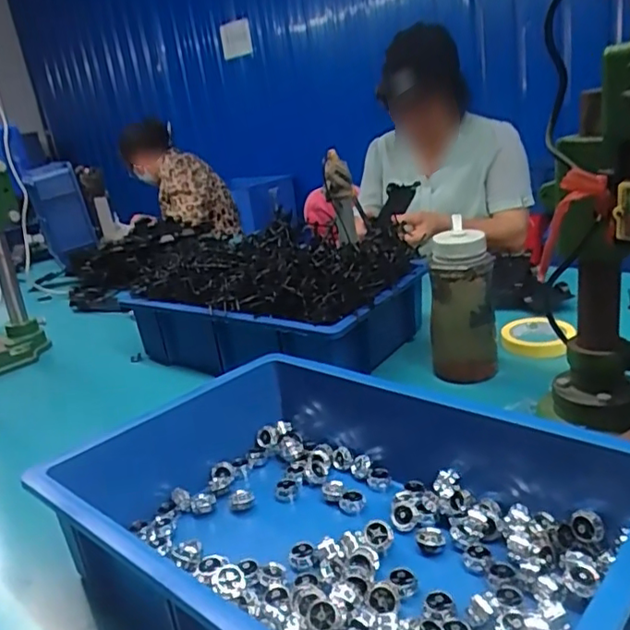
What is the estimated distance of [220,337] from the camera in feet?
3.189

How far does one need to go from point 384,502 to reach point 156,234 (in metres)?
1.589

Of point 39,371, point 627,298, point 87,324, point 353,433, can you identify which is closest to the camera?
point 353,433

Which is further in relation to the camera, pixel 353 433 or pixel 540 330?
pixel 540 330

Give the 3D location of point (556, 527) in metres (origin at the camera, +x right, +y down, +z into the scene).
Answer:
(0.203, 0.178, 0.501)

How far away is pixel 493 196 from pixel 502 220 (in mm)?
89

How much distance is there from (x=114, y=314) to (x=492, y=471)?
1143mm

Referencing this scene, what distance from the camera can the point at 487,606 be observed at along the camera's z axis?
1.407 ft

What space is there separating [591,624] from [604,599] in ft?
0.072

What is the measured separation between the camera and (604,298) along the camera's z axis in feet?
2.035

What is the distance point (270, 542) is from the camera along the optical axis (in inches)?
23.33

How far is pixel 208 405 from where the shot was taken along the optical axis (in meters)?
0.751

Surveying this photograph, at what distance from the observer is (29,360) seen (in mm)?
1250

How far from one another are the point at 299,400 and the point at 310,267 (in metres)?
0.291

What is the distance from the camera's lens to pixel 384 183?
1.803 m

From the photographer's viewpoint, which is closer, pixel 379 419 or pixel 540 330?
pixel 379 419

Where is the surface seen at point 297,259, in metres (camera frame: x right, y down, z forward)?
(-0.027, -0.089, 0.953)

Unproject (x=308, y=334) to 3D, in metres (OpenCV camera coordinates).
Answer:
(-0.010, 0.028, 0.844)

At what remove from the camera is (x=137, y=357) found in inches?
45.60

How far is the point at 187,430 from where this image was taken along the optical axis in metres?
0.800

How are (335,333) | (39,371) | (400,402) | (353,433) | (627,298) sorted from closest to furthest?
(400,402) < (353,433) < (335,333) < (627,298) < (39,371)

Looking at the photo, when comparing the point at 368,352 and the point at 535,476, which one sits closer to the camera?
the point at 535,476

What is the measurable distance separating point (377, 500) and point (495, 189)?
1.294 metres
